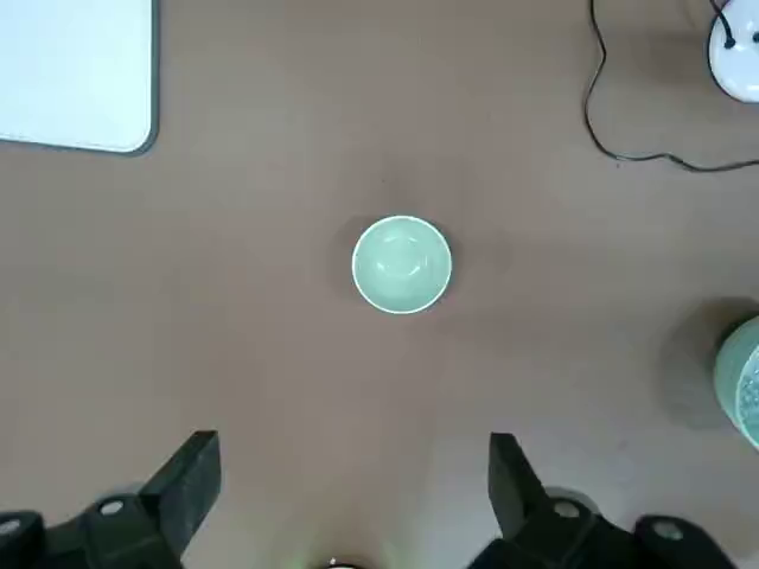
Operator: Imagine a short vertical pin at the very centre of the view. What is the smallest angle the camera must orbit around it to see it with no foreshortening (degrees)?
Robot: Approximately 79°
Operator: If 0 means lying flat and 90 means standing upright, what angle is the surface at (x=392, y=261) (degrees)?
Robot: Approximately 3°
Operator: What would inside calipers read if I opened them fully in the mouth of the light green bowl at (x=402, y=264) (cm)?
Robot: Approximately 11 centimeters
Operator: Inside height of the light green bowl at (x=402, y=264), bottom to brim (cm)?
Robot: Approximately 4 centimeters
